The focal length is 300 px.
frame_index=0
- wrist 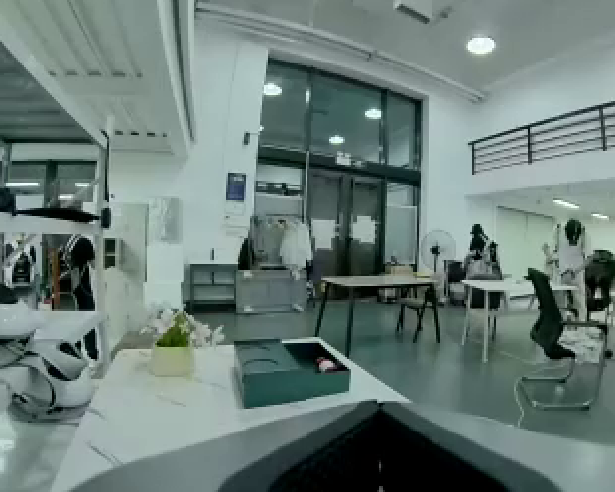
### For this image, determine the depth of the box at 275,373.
0.64m.

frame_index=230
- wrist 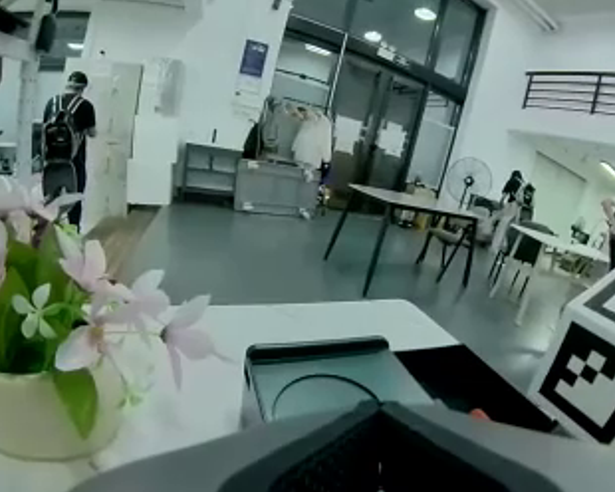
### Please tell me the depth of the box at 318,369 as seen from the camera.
0.24m.

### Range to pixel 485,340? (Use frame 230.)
1.78m.

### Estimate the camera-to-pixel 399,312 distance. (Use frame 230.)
0.51m.

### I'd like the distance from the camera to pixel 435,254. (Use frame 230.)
3.43m.

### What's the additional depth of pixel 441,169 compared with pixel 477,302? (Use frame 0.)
3.03m.

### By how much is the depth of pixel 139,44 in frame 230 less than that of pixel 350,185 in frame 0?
2.49m.

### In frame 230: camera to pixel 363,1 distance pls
3.88m.

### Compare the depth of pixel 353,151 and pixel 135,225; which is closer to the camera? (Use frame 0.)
Pixel 135,225.

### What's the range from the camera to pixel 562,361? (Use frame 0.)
2.13m.

